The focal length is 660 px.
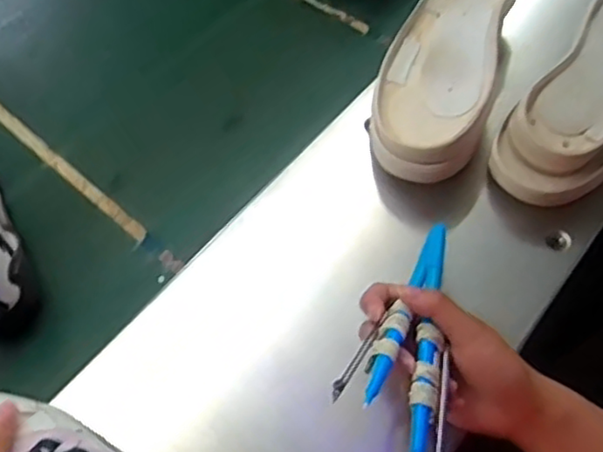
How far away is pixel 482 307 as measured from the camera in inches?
22.85

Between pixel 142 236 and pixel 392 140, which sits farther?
pixel 142 236

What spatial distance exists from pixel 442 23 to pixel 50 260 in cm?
39.5

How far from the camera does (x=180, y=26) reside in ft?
2.264

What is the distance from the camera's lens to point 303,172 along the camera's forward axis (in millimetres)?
549

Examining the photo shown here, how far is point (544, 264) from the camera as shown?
56.4 centimetres

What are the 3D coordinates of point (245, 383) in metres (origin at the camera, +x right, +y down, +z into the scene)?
(-0.039, 0.109, 0.483)

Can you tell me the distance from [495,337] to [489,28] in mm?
268

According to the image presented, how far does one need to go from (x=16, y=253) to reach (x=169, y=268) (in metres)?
0.118

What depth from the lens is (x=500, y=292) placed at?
575 mm

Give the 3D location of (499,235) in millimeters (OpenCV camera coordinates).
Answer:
(170, 6, 566)

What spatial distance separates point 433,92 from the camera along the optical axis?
0.537 m

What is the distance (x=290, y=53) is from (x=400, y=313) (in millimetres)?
348

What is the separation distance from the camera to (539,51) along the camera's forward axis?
1.304 m

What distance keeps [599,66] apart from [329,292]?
0.306 meters

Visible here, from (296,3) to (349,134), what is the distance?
21.0 centimetres

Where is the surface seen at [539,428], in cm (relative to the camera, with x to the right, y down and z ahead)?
(14.8, 12.3, 42.4)

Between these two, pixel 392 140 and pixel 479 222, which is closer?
pixel 392 140

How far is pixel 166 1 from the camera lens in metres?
0.694

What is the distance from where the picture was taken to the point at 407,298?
0.420 m
